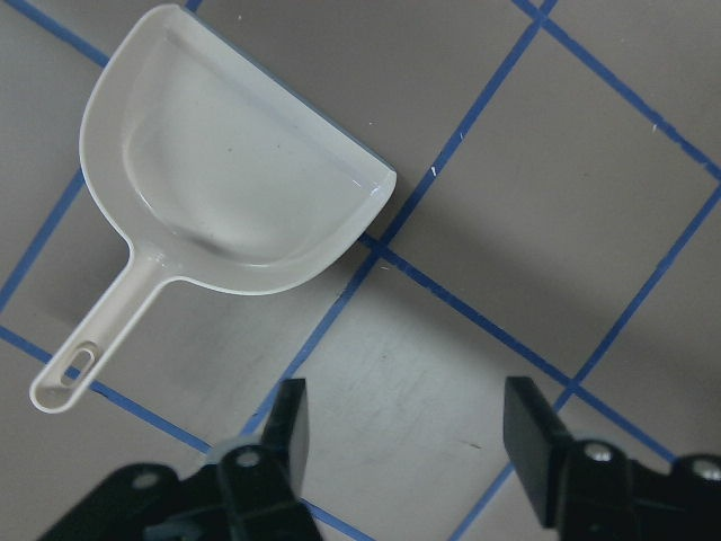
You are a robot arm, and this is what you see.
- physical length of the dustpan handle located at column 65, row 377 (cm): 13
- width of the dustpan handle located at column 65, row 377 in scene (cm): 3
